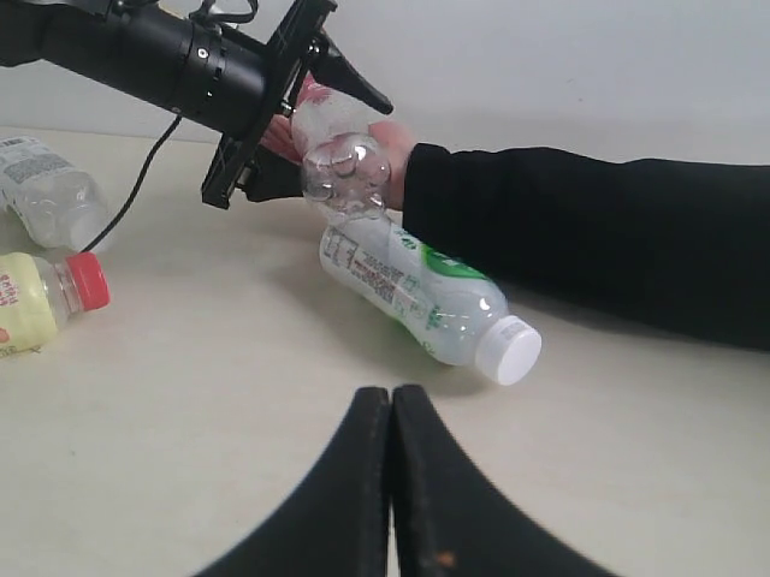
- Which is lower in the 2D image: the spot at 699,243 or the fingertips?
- The fingertips
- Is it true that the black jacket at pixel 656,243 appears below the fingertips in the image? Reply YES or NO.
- NO
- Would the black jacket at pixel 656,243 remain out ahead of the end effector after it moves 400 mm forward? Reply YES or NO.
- NO
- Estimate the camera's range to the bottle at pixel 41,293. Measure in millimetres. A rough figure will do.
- Around 386 mm
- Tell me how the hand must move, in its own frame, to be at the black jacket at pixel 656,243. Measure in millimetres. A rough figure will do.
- 185 mm to the right, 52 mm down, 278 mm forward
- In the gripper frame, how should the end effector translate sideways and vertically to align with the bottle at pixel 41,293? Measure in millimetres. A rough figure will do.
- 219 mm to the left, 77 mm down
